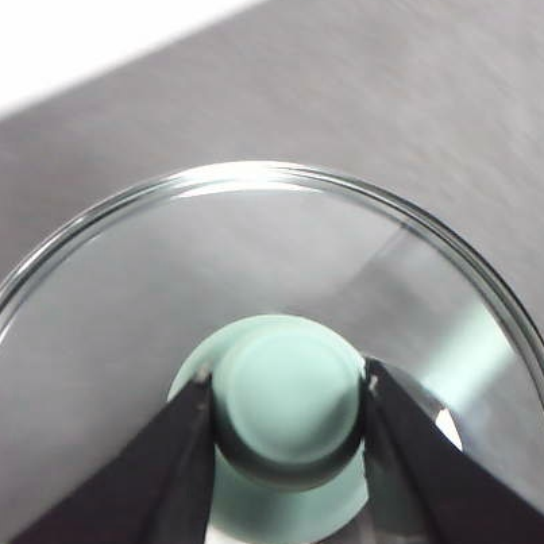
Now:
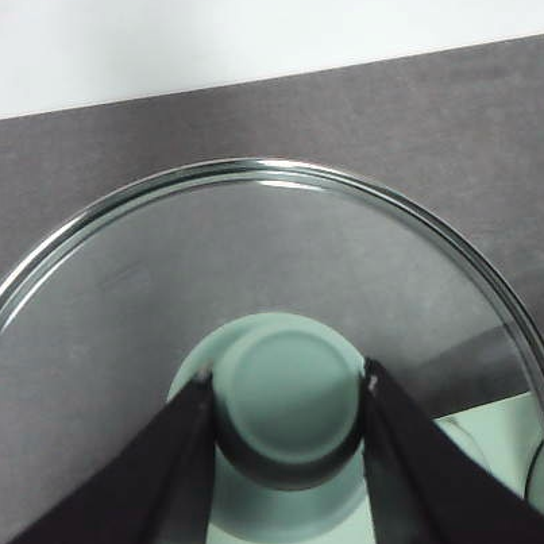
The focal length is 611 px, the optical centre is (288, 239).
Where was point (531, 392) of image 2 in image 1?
moved
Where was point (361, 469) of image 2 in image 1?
moved
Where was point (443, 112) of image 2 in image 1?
[45, 166]
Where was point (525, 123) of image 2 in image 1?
[139, 149]
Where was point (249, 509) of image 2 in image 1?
moved
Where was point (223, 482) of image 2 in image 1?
moved
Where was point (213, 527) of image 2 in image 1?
moved
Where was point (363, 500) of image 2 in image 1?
moved
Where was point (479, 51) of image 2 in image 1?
[78, 89]
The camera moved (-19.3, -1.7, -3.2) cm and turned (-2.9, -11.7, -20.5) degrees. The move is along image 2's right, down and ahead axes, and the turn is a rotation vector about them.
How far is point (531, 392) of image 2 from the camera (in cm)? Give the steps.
Match in image 1: it moved, so can't triangulate
Depth by eye: about 16.0 cm
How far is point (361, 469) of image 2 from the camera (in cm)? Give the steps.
Match in image 1: it moved, so can't triangulate
Depth by eye: about 12.2 cm
